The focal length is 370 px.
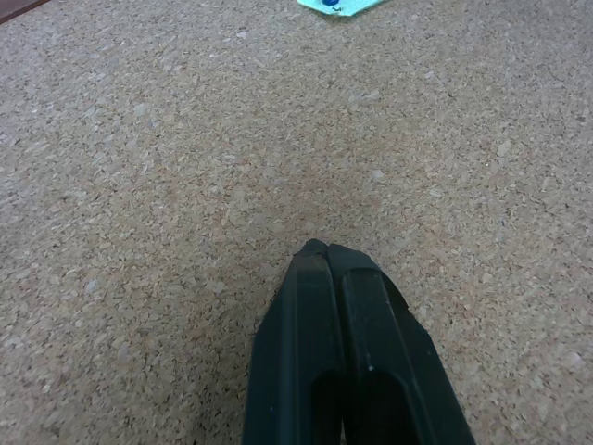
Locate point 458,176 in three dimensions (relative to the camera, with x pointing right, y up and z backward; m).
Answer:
(0.053, 0.016, -0.119)

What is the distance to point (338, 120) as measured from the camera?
129 millimetres

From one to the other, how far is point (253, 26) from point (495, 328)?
0.470ft

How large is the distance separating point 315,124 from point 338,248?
0.050 metres

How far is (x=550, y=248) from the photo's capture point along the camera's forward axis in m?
0.108

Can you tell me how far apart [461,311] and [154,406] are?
0.083 metres

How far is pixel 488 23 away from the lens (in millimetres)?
156

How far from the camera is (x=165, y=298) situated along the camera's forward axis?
0.100m

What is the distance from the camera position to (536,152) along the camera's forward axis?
124 mm

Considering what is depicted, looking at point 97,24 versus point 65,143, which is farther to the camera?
point 97,24

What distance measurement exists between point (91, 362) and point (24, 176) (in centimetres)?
6.7

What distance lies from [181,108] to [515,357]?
130 millimetres

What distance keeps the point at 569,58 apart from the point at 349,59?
0.295ft

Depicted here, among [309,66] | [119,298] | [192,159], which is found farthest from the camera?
[309,66]

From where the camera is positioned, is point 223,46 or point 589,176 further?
point 223,46

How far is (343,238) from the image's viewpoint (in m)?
0.108

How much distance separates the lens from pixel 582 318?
9.8 cm

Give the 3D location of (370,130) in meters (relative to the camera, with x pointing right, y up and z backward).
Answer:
(0.026, 0.033, -0.127)

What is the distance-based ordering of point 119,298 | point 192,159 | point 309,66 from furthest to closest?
point 309,66
point 192,159
point 119,298

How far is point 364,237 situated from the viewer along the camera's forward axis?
0.109 m

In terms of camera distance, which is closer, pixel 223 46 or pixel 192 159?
pixel 192 159

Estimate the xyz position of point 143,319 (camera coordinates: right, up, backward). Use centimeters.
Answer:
(-4.1, -2.5, -9.7)

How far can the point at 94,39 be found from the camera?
0.484 ft
